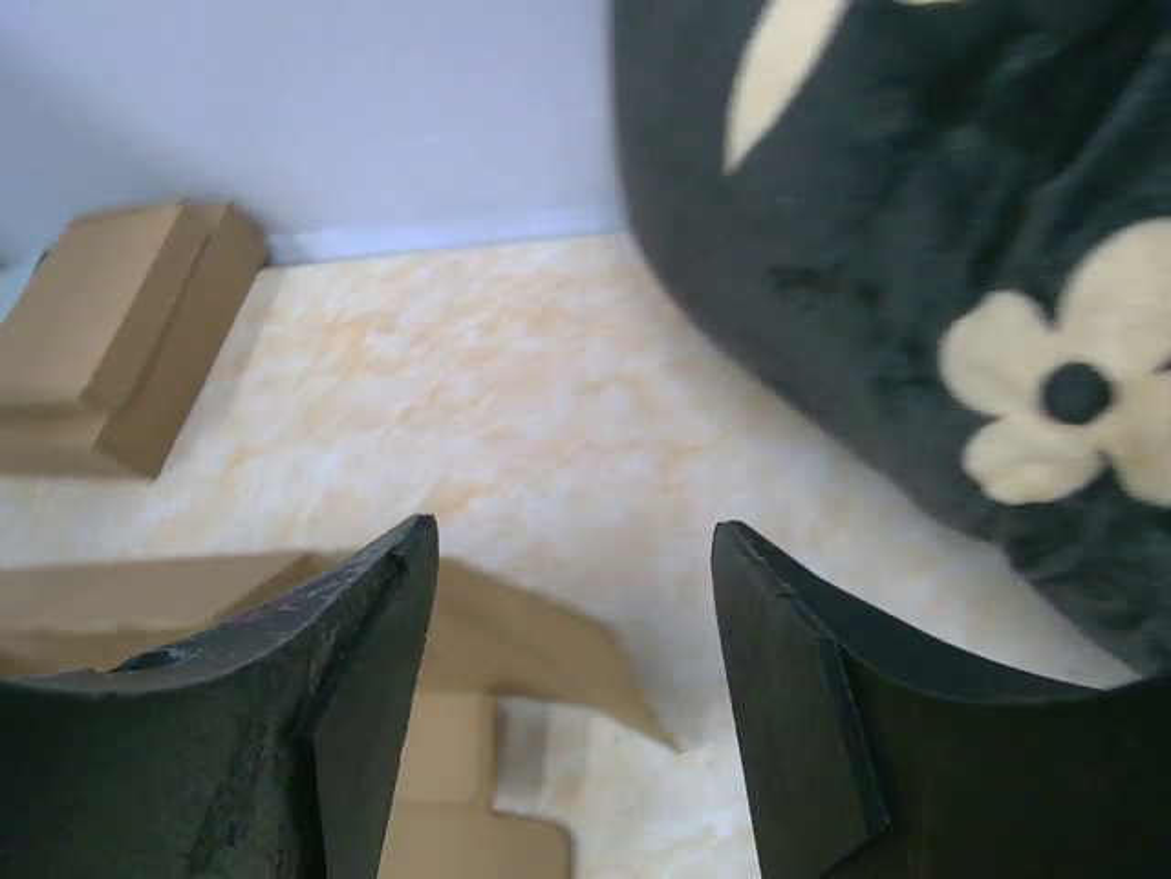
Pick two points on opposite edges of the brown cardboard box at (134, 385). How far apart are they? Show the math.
Actual size: about 27.3 cm
Endpoints: (52, 475), (264, 247)
Size in the image = sqrt((264 - 52)^2 + (475 - 247)^2) = 311 px
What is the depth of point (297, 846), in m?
0.08
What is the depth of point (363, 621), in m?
0.10
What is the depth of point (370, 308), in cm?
62.5
